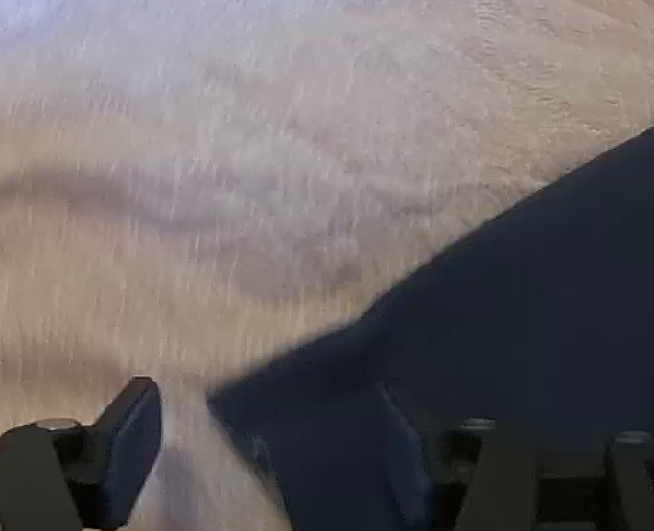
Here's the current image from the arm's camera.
distance from camera to the spot at pixel [62, 444]: 100 mm.
depth of the spot at pixel [193, 522]: 142 mm.
the spot at pixel [330, 143] observed depth: 208 mm.
the spot at pixel [29, 109]/the spot at pixel [466, 476] farther from lens: The spot at pixel [29, 109].
the spot at pixel [369, 446] camera distance: 144 mm.
camera-to-spot at pixel [502, 112] distance: 208 mm.
Euclidean the spot at pixel [29, 109]–the spot at pixel [330, 143]: 111 mm.
